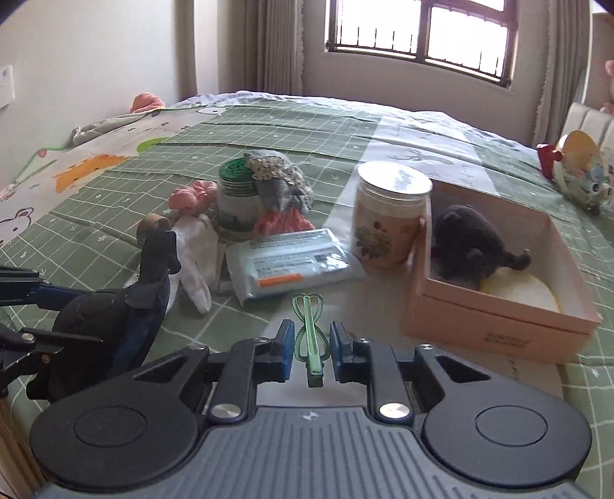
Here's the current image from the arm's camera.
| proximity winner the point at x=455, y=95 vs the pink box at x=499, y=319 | The pink box at x=499, y=319 |
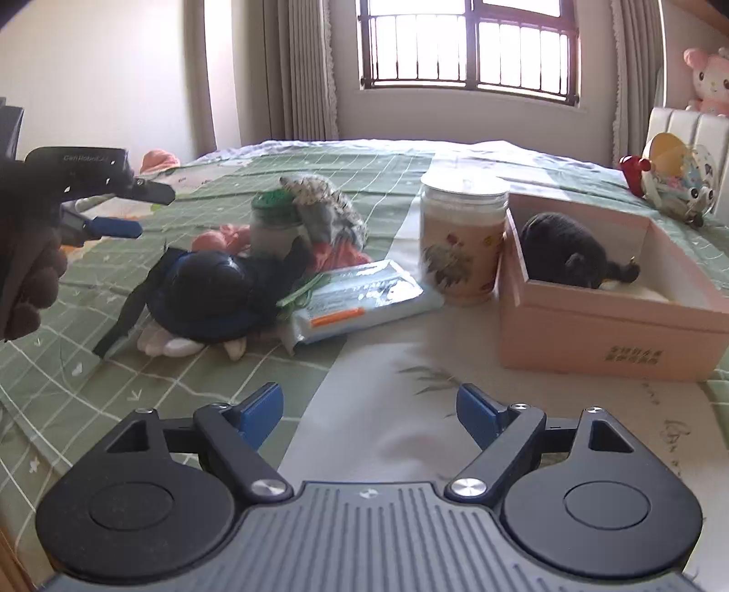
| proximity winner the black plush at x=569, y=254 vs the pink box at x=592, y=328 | The pink box |
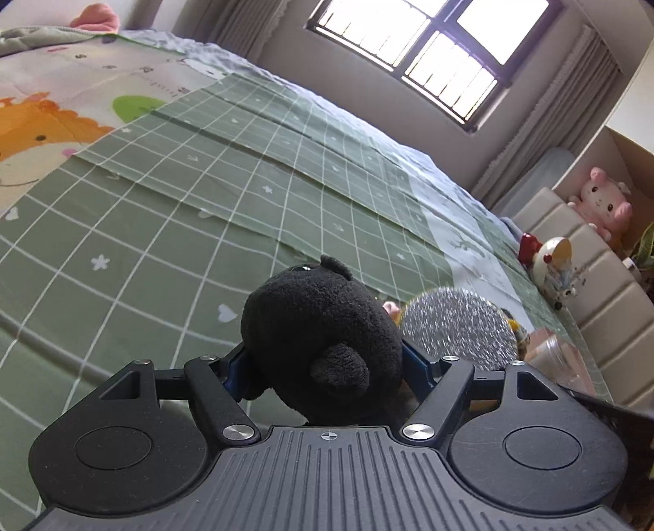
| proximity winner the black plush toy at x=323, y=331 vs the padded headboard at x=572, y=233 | The black plush toy |
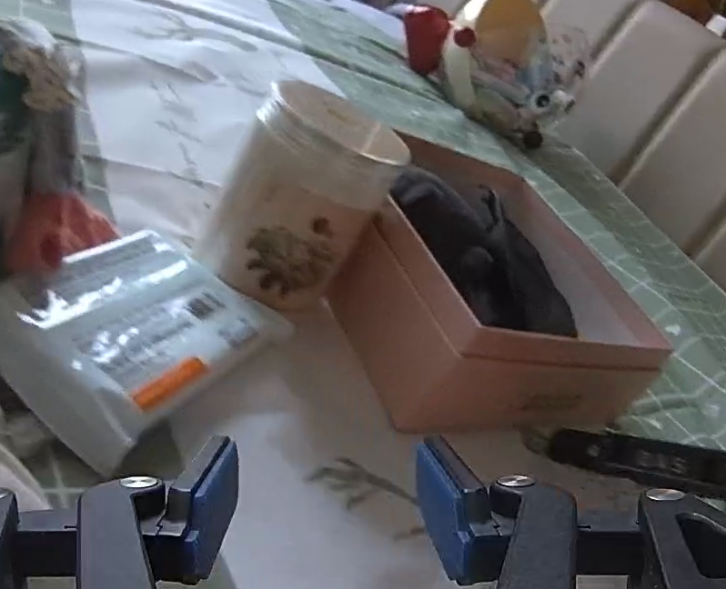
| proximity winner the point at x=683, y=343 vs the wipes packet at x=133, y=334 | The wipes packet at x=133, y=334 |
